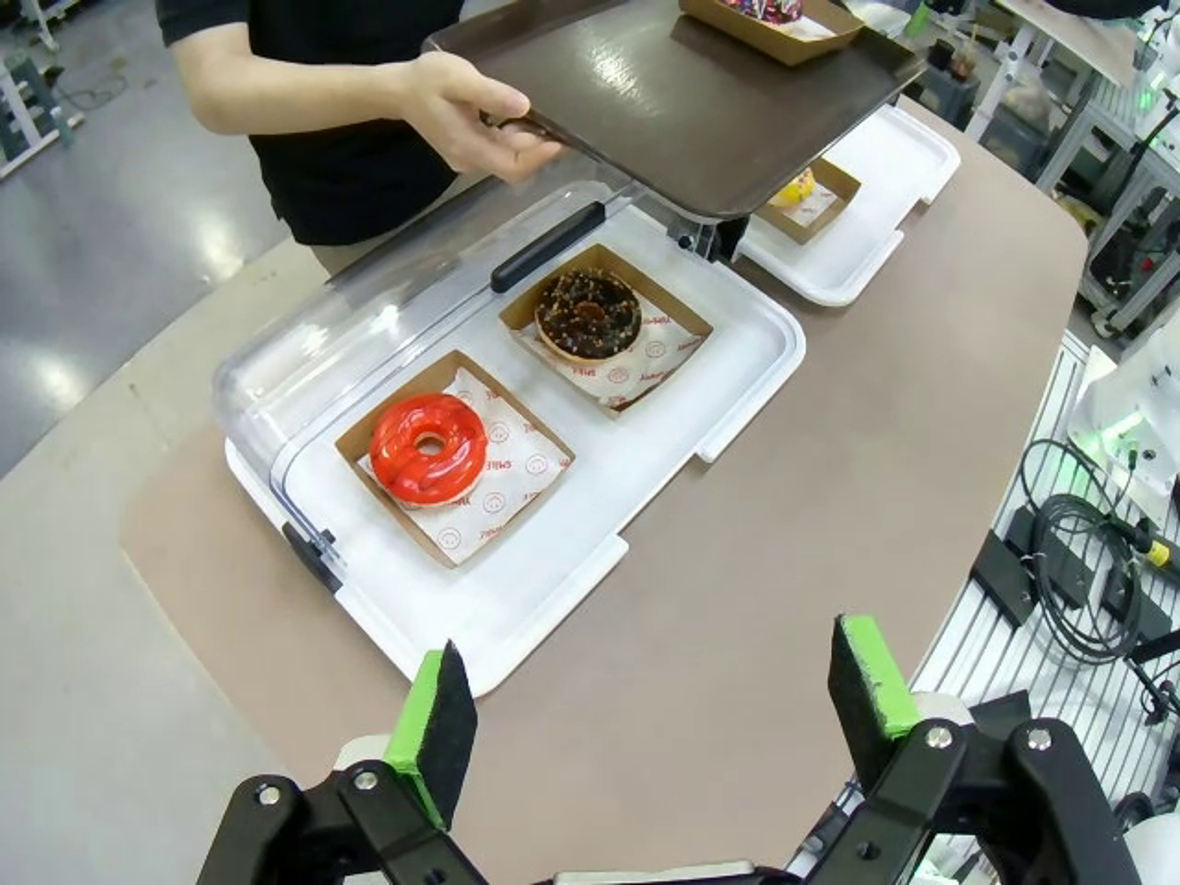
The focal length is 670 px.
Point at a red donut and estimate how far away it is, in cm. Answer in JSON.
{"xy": [428, 450], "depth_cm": 50.4}
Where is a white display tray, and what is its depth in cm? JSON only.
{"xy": [498, 603], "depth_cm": 48.0}
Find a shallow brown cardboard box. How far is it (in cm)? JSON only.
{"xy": [439, 373], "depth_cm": 54.0}
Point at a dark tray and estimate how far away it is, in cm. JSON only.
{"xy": [637, 83], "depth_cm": 47.0}
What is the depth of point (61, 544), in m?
1.29
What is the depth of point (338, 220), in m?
0.73
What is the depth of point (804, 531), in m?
0.54
